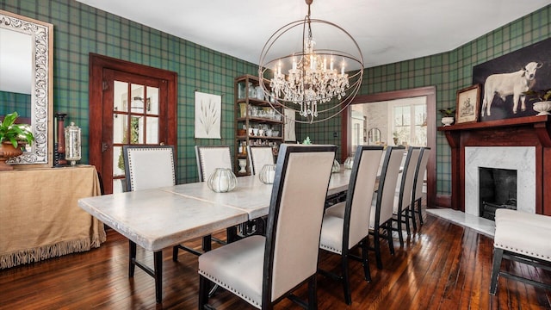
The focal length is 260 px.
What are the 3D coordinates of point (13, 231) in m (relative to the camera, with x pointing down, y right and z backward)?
(0.63, -2.18, -2.21)

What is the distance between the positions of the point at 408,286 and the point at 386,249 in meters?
0.71

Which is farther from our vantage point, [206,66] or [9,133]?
[206,66]

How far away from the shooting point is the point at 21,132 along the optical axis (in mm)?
2312

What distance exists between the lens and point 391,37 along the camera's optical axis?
12.3ft

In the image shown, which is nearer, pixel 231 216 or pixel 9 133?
pixel 231 216

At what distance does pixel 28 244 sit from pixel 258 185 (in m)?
2.06

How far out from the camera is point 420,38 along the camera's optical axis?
3.78m

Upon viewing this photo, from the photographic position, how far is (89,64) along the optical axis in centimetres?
298

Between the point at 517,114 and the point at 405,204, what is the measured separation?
194 cm

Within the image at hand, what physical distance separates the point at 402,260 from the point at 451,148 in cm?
282

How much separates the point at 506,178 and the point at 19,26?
5830 millimetres

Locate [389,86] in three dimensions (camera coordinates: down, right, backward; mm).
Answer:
(-1284, 2141, -4973)

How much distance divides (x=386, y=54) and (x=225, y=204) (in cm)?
422

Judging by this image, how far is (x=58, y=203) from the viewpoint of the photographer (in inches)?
95.3

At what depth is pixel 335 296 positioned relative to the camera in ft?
5.80

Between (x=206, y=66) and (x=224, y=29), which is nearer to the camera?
(x=224, y=29)

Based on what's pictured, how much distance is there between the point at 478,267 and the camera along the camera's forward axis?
221cm

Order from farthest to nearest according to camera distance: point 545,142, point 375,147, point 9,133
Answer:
1. point 545,142
2. point 9,133
3. point 375,147

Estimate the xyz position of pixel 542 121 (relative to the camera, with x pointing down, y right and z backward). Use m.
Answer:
(-0.35, 2.79, -2.77)

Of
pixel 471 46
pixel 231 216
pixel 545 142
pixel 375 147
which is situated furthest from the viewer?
pixel 471 46

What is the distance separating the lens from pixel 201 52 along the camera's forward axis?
13.5 ft

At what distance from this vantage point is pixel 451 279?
2000 mm
